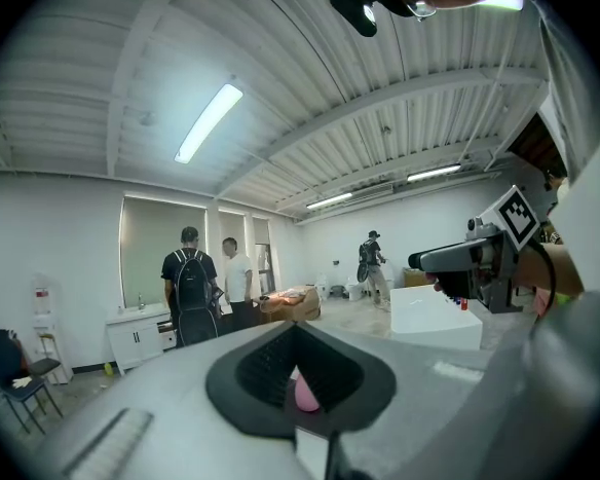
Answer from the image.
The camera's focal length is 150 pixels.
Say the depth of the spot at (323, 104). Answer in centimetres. Roughly 139.6 centimetres.
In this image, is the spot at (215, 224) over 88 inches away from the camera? Yes.
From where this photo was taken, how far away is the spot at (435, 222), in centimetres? About 324.4 centimetres.
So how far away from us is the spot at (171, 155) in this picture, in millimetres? I'd say 1600 millimetres.
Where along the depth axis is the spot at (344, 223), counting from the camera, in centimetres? Estimated at 456.4 centimetres.
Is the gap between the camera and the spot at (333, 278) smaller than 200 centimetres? No.
